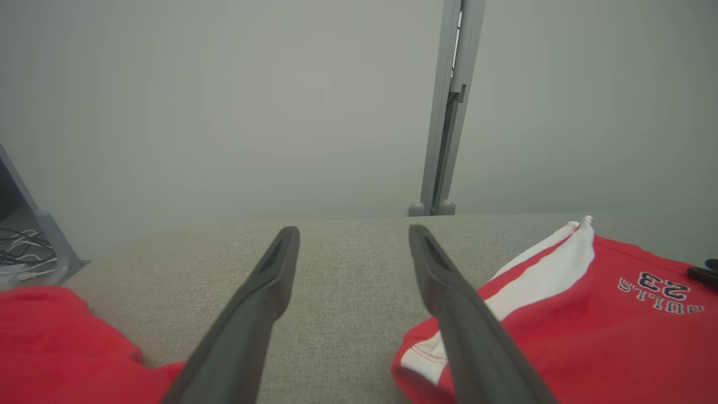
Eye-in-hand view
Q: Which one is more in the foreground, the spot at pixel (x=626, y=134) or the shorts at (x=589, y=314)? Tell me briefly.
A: The shorts at (x=589, y=314).
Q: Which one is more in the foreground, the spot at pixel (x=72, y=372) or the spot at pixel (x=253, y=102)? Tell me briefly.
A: The spot at pixel (x=72, y=372).
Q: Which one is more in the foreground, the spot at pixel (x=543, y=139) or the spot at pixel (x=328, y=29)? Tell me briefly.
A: The spot at pixel (x=328, y=29).
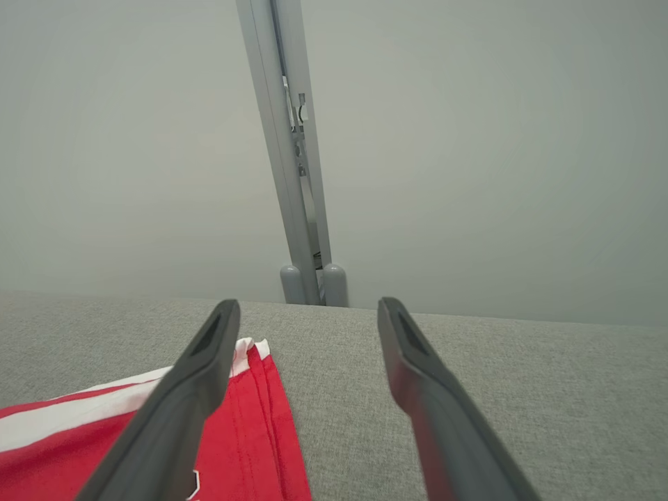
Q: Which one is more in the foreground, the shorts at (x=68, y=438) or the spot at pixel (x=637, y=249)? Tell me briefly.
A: The shorts at (x=68, y=438).
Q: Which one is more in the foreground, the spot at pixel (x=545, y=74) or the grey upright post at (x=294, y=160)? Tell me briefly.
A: The spot at pixel (x=545, y=74).
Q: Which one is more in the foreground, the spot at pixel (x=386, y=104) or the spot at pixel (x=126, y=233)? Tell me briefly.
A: The spot at pixel (x=386, y=104).
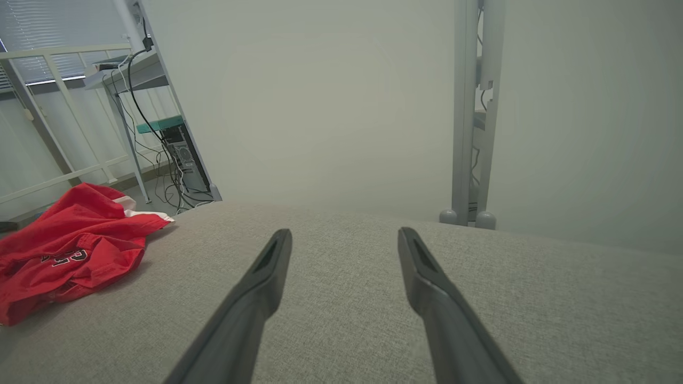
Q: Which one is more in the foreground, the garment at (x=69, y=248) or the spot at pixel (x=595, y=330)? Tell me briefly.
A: The spot at pixel (x=595, y=330).
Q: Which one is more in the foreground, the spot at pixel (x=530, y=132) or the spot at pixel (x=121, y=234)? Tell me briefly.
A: The spot at pixel (x=121, y=234).
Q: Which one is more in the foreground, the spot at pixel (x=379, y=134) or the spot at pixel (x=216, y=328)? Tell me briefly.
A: The spot at pixel (x=216, y=328).
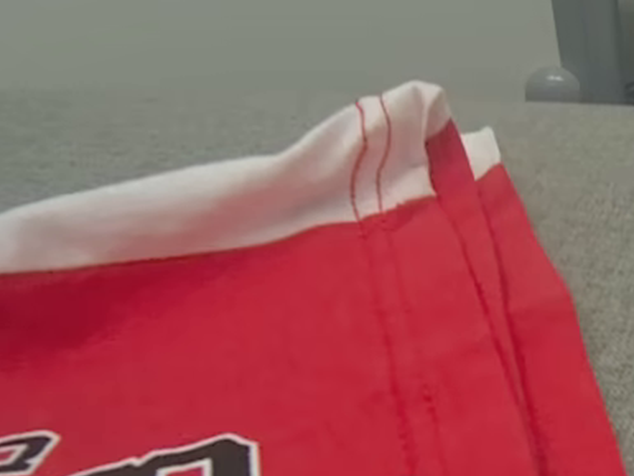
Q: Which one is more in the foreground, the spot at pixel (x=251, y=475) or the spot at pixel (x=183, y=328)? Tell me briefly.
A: The spot at pixel (x=251, y=475).
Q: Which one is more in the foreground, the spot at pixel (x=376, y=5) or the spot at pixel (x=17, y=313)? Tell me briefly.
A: The spot at pixel (x=17, y=313).
